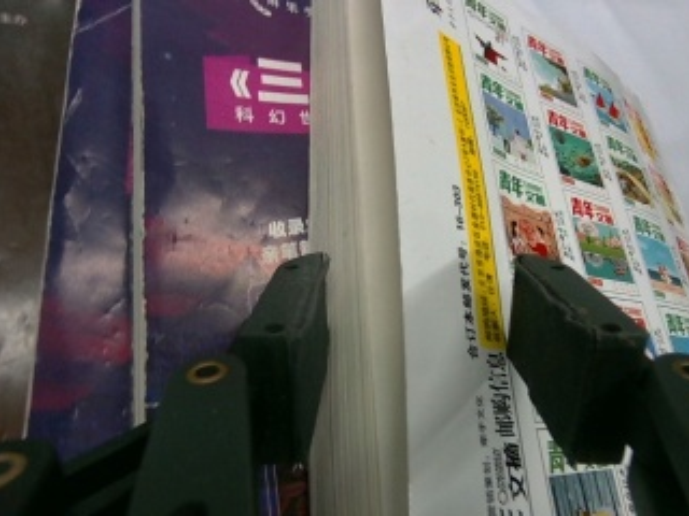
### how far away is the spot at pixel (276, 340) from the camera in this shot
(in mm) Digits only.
70

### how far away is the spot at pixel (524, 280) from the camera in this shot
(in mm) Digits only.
87

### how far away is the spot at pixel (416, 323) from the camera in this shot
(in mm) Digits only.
85

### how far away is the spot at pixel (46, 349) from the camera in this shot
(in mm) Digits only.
101

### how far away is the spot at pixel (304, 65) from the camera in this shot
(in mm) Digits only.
150

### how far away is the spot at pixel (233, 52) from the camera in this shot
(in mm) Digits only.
140

